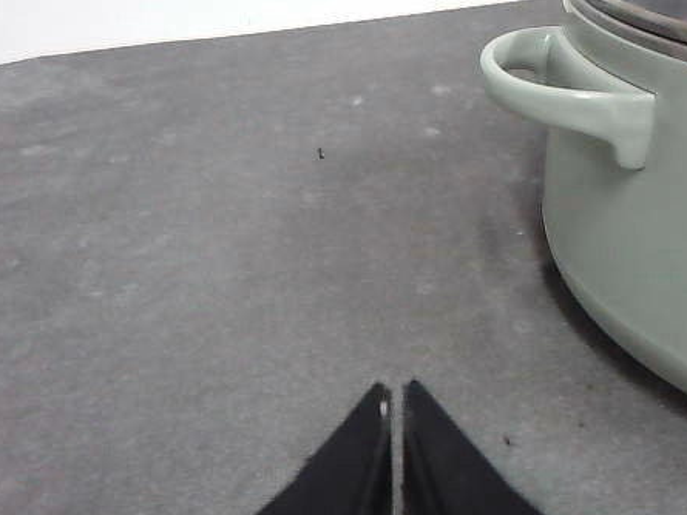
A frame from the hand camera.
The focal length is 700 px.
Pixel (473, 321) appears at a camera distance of 316 mm.
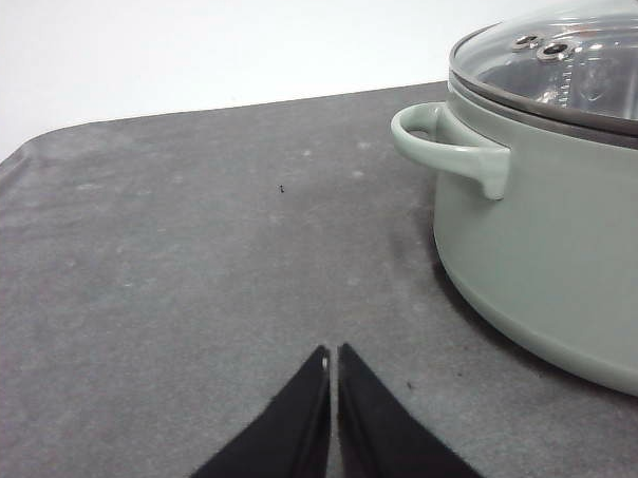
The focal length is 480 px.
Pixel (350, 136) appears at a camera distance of 579 mm.
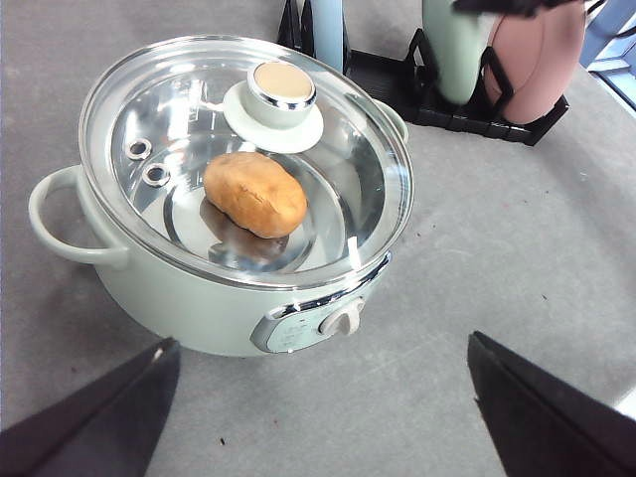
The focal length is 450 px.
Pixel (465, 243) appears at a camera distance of 548 mm.
